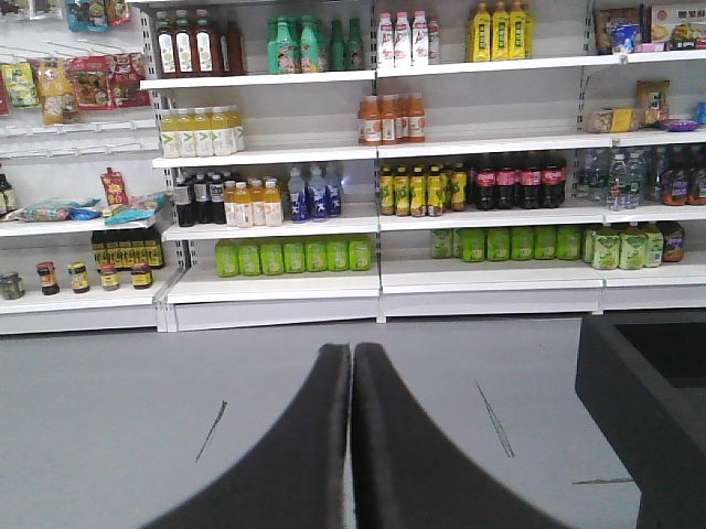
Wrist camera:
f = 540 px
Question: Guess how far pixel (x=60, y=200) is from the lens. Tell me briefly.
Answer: Pixel (x=60, y=200) sits about 2.42 m away.

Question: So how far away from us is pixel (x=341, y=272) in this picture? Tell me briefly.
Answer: It's roughly 2.39 m from the lens.

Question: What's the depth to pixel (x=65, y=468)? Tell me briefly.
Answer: It's 1.51 m away.

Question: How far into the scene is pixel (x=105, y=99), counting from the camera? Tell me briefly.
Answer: 2.32 m or so.

